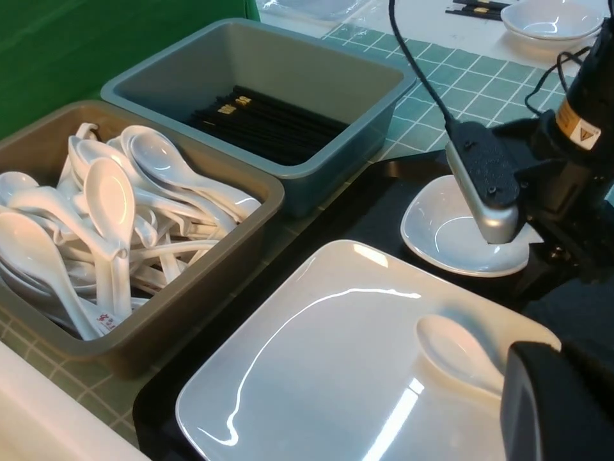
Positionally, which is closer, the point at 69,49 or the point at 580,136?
the point at 580,136

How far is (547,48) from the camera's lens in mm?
805

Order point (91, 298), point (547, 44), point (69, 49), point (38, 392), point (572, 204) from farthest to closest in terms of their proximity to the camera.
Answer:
point (547, 44)
point (69, 49)
point (91, 298)
point (572, 204)
point (38, 392)

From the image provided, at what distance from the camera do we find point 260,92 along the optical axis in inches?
30.58

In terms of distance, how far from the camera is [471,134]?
0.400m

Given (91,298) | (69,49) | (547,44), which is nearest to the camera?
(91,298)

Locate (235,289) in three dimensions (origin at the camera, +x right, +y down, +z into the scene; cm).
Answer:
(-6.7, 5.6, 54.4)

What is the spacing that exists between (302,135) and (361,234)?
172mm

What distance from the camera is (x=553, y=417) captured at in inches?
3.47

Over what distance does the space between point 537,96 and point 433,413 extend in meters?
0.481

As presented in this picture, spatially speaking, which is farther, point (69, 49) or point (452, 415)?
point (69, 49)

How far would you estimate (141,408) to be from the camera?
45.6 centimetres

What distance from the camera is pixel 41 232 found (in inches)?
19.06

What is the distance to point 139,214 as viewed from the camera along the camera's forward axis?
51.3cm

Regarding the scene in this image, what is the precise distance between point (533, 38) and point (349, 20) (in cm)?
29.7

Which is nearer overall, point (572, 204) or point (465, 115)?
point (572, 204)

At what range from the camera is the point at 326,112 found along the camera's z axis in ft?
2.380

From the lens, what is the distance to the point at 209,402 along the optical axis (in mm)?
446

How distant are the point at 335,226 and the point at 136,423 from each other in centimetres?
26.8

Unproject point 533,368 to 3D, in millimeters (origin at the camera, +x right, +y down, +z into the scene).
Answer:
(40, 24, 101)

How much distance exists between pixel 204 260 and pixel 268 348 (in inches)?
3.62

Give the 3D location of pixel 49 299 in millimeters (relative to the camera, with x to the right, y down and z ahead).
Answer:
(-209, 57, 479)

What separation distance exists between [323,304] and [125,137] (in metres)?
0.239
